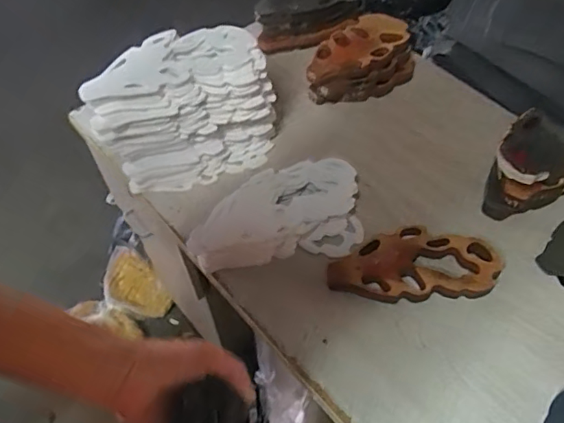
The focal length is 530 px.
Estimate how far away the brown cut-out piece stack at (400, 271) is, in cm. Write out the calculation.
Opposite edges: (326, 267), (503, 260)
True span: about 23.8 cm
Apparent span = sqrt((503 - 326)^2 + (267 - 260)^2) = 177 px
Distance = focal length * true span / apparent span = 530 * 23.8 / 177 = 71.3 cm
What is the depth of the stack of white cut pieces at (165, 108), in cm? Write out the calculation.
Opposite edges: (78, 94), (275, 94)
True span: about 28.7 cm
Apparent span = 275 - 78 = 197 px
Distance = focal length * true span / apparent span = 530 * 28.7 / 197 = 77.2 cm
